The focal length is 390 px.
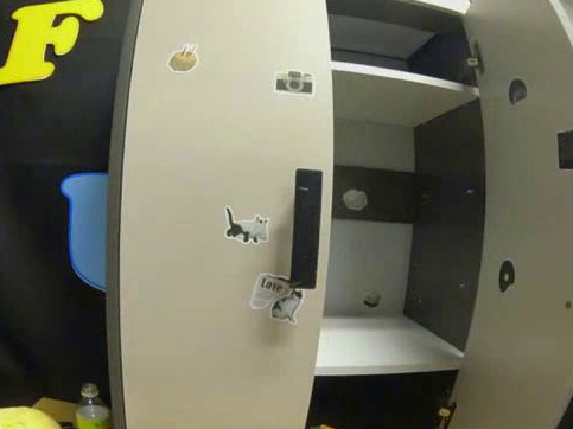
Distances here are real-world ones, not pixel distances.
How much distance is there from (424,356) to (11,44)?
120.7 cm

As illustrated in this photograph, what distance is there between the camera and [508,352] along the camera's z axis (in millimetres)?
386

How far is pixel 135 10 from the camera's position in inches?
16.73

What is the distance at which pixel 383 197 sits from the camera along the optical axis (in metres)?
0.76

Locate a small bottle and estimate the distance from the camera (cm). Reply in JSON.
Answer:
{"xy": [93, 411], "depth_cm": 52.2}

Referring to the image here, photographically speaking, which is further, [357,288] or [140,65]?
[357,288]

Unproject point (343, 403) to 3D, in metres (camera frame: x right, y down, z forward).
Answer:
(0.126, 0.401, 0.640)

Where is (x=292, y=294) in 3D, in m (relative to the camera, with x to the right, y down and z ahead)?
(0.009, 0.107, 0.443)

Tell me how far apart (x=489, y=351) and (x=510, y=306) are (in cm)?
8.0

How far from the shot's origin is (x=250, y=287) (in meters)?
0.44

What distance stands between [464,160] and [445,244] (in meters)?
0.17

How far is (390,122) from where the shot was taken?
0.74 metres

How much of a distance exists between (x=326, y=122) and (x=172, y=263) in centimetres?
26.7

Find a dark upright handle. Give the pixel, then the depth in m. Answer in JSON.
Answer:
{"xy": [306, 229], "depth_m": 0.411}

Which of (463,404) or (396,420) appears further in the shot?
(396,420)

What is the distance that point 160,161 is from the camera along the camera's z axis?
423 millimetres

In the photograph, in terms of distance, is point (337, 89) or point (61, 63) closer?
point (337, 89)

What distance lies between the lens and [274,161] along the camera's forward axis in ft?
1.44

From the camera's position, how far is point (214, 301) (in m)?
0.43
